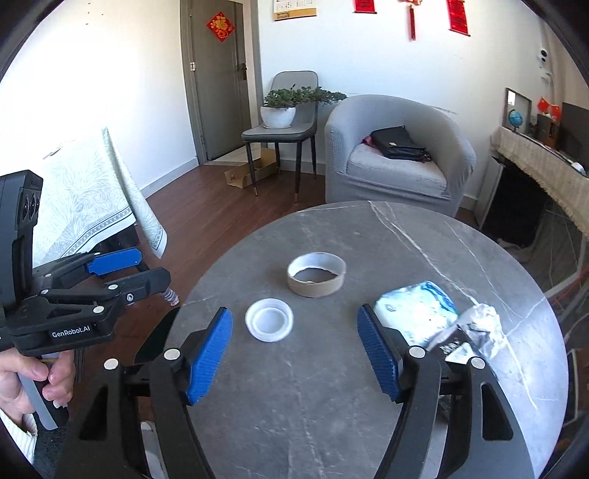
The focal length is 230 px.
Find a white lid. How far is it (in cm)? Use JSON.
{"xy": [268, 318], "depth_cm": 19.6}
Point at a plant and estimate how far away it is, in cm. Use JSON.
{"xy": [285, 97], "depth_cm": 104.2}
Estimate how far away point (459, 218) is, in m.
1.222
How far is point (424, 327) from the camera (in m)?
0.160
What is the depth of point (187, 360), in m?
0.072
